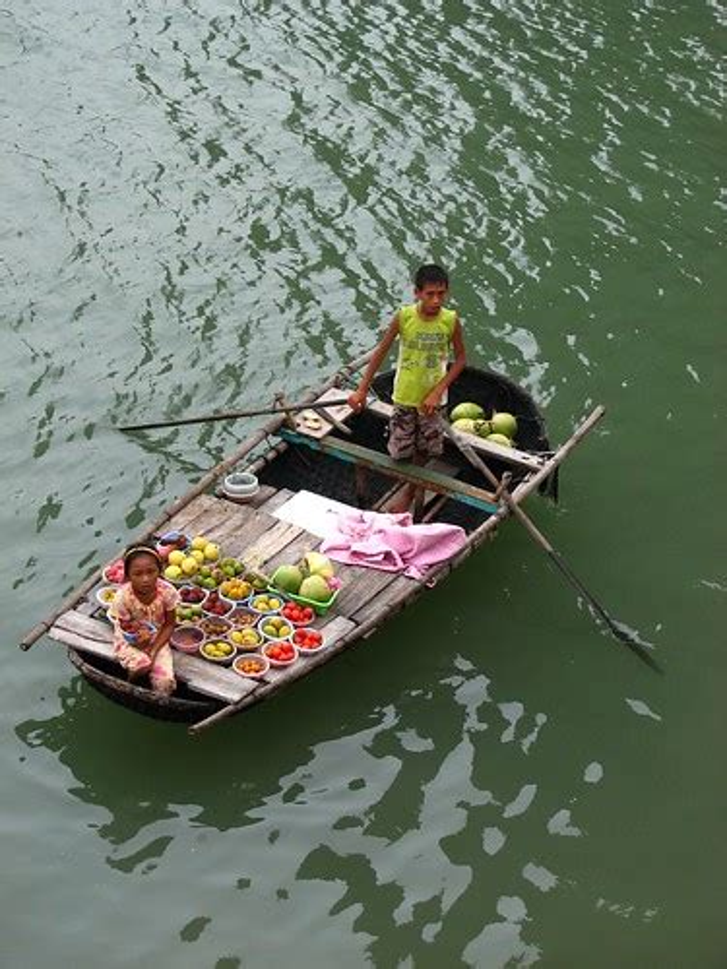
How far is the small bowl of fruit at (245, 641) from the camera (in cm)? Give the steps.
Opposite edges: (228, 637), (261, 637)
True size ≈ 21.1 cm
Size in the image = 261 − 228 = 33 px
Focal length ≈ 1450 px
Distance = focal length × true size / size in the image = 1450 × 21.1 / 33 = 927.1 cm
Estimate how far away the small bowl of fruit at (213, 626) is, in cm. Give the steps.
Opposite edges: (199, 626), (232, 625)
True size ≈ 21.0 cm
Size in the image = √((232 − 199)² + (626 − 625)²) = 33 px
Distance = focal length × true size / size in the image = 1450 × 21.0 / 33 = 922.7 cm
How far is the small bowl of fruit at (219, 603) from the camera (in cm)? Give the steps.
Opposite edges: (208, 593), (229, 612)
True size ≈ 18.8 cm
Size in the image = √((229 − 208)² + (612 − 593)²) = 28 px
Distance = focal length × true size / size in the image = 1450 × 18.8 / 28 = 973.6 cm
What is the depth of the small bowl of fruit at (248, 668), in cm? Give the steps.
Opposite edges: (232, 666), (269, 666)
True size ≈ 23.2 cm
Size in the image = 269 − 232 = 37 px
Distance = focal length × true size / size in the image = 1450 × 23.2 / 37 = 909.2 cm
